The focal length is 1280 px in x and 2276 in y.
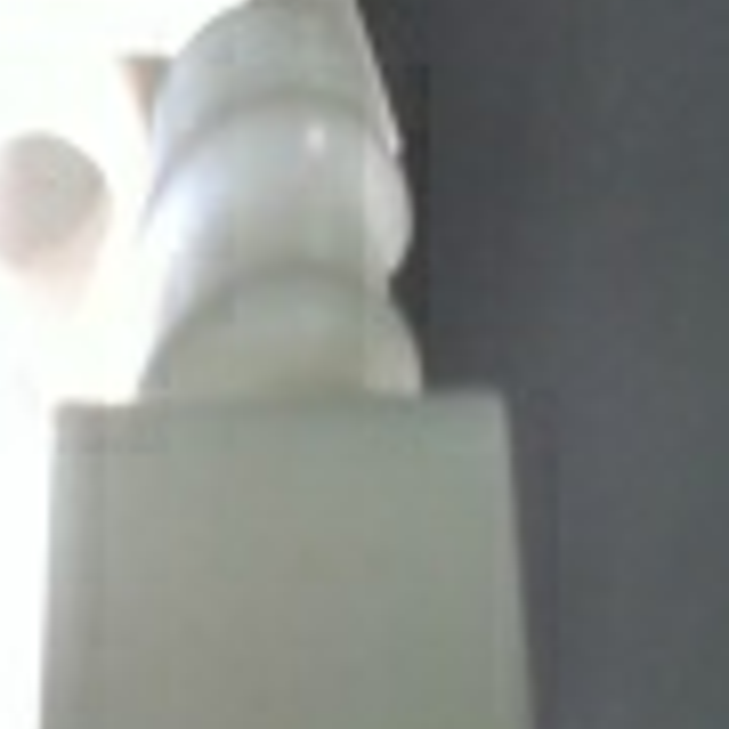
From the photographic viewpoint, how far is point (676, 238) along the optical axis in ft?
0.713

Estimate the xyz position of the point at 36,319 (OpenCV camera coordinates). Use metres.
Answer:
(-0.050, -0.004, 0.191)

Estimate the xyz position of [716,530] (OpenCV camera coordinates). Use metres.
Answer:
(0.062, 0.017, 0.239)

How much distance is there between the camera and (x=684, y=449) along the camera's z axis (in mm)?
231

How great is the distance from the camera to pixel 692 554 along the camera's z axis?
23.9 cm

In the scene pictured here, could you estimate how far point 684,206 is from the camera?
0.708ft

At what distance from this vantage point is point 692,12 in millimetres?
205

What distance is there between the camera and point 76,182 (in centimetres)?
18.6

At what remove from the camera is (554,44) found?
0.201 meters

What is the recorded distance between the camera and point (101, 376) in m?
0.197

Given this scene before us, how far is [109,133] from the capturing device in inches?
7.23

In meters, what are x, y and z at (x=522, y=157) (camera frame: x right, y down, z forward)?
(0.024, -0.018, 0.206)
